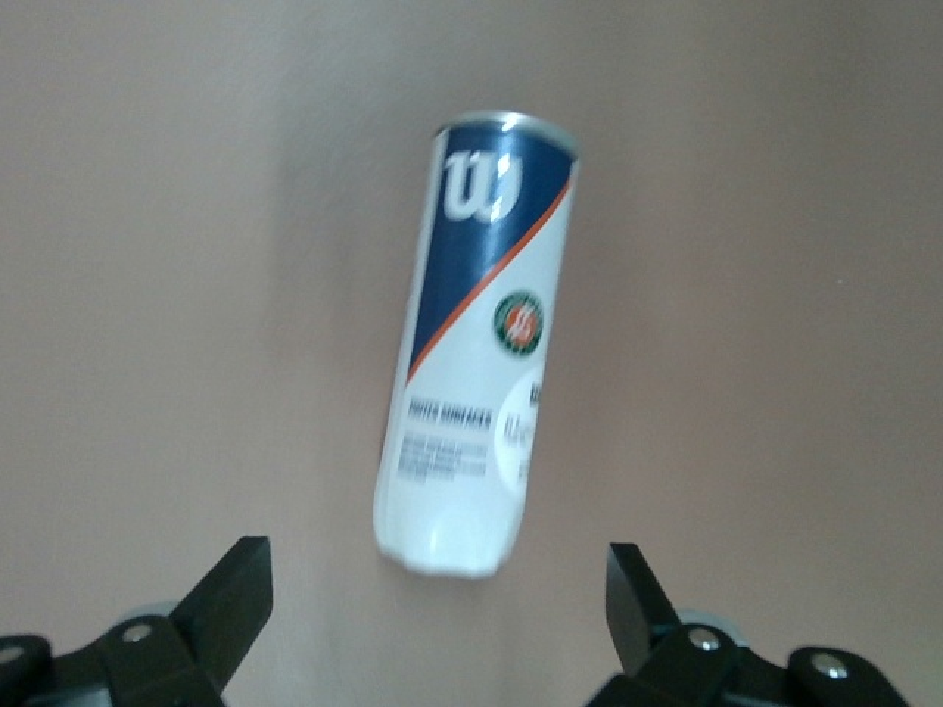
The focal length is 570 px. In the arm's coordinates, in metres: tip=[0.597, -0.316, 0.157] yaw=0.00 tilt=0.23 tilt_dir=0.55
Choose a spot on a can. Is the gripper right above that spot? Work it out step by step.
Can: at (503, 176)
Going straight down, the gripper lands at: (412, 504)
Error right in the picture: about 0.041 m
Error up in the picture: about 0.148 m
Picture right, in the arm's axes = (cos(yaw), sin(yaw)) = (cos(0.00), sin(0.00)) = (1.000, 0.000)
Picture up, in the arm's axes = (-sin(yaw), cos(yaw)) = (0.000, 1.000)
Move = error right * picture right + error up * picture up = 0.041 * (1.000, 0.000) + 0.148 * (0.000, 1.000) = (0.041, 0.148) m
Target = tip + move = (0.597, -0.316) + (0.041, 0.148) = (0.638, -0.168) m
Distance to move = sqrt(0.041^2 + 0.148^2) = 0.154 m
Lined up (within 0.02 m)? 0.154 >= 0.02, so no
